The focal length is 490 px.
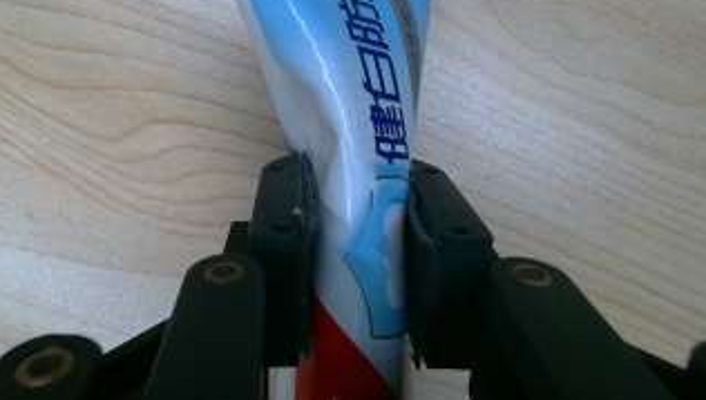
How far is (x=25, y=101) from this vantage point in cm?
11.5

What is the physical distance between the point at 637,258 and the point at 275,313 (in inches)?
4.06

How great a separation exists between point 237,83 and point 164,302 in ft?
0.193

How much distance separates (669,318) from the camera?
0.445 ft

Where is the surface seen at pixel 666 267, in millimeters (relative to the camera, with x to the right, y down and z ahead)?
(82, 17, 136)

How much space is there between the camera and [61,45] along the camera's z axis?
11.6 cm

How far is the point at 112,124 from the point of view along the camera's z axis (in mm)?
118

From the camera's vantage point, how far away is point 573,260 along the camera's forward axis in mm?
132

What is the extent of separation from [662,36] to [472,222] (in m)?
0.097

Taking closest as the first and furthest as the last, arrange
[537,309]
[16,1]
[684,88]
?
[537,309] < [16,1] < [684,88]

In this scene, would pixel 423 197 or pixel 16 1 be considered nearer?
pixel 423 197

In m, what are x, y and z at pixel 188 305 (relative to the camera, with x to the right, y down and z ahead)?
(-0.022, 0.014, 0.064)

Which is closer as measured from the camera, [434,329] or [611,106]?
[434,329]

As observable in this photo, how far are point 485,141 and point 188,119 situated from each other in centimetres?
7.7

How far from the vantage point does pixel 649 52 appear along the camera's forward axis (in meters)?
0.135

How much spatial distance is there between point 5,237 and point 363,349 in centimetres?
9.6

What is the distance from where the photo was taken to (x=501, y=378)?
2.78 inches

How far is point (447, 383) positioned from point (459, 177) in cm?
5.5

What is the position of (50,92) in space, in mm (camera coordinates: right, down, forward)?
(-77, -27, 116)

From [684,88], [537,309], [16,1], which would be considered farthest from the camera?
[684,88]

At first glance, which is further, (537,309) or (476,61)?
(476,61)

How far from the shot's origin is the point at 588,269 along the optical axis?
13.3 centimetres

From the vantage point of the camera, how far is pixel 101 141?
0.118 metres
